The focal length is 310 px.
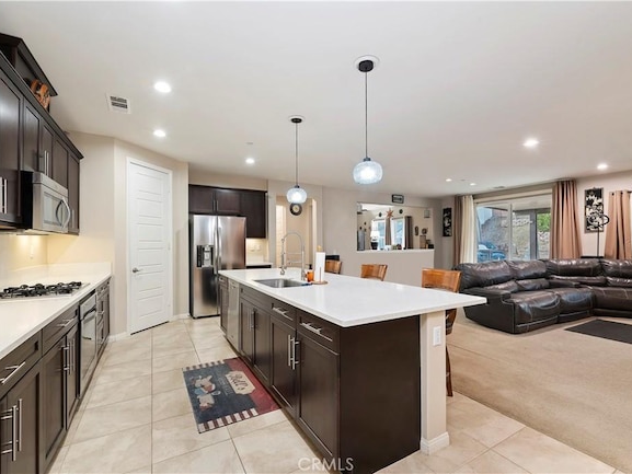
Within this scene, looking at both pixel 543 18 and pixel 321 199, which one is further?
pixel 321 199

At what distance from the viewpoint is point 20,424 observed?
136cm

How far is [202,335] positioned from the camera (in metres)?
4.32

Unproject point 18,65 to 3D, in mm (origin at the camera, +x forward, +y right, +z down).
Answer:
(2249, -2116, -1223)

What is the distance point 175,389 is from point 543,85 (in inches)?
165

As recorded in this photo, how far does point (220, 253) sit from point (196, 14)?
161 inches

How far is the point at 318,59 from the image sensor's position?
7.54ft

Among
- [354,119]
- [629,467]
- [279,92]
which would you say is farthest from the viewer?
[354,119]

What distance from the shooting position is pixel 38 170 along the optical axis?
2.50m

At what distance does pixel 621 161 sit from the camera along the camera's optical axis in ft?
16.7

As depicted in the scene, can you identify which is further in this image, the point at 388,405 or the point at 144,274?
the point at 144,274

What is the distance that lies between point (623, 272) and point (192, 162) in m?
7.86

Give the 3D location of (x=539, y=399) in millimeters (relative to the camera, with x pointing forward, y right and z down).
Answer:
(2477, 1824, 1321)

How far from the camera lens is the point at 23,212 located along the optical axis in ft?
7.22

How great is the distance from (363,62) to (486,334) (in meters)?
3.82

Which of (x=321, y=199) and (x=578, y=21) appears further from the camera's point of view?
(x=321, y=199)

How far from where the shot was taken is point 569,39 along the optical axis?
6.70ft

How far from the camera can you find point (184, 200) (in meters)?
5.25

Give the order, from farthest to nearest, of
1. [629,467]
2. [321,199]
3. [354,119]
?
[321,199] → [354,119] → [629,467]

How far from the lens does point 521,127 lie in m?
3.63

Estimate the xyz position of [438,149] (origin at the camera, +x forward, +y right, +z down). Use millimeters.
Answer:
(4539, 1823, -1300)

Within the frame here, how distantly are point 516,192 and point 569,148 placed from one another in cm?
340

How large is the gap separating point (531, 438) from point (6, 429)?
2.79 m
